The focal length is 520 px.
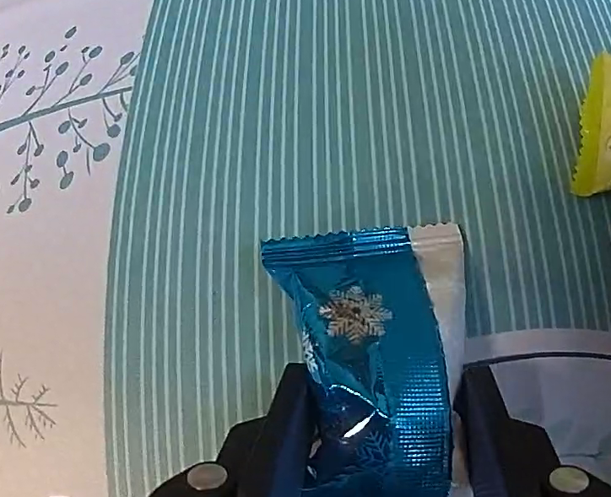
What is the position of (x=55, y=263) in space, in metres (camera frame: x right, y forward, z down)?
(-0.080, 0.153, 0.005)

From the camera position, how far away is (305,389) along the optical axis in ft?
0.35

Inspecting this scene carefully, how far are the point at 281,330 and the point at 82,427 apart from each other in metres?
0.07

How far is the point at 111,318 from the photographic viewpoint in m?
0.14

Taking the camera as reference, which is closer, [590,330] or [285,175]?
[590,330]

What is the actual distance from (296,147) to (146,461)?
0.10 meters

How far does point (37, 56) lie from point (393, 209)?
15.7 centimetres

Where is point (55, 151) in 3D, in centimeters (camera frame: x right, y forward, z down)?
(-8.9, 16.6, -3.3)

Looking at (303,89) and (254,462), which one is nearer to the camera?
(254,462)

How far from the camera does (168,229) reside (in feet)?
0.49

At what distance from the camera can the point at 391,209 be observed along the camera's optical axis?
0.466 feet

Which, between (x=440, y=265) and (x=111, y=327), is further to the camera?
(x=111, y=327)

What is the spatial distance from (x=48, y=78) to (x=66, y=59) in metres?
0.01

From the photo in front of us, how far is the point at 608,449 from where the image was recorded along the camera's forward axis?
0.372ft

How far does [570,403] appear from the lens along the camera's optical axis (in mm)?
119

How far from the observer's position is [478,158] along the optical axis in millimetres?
143

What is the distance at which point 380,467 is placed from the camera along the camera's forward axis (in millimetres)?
98

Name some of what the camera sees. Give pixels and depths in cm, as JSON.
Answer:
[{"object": "blue foil wrapper", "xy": [375, 371], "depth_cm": 10.5}]
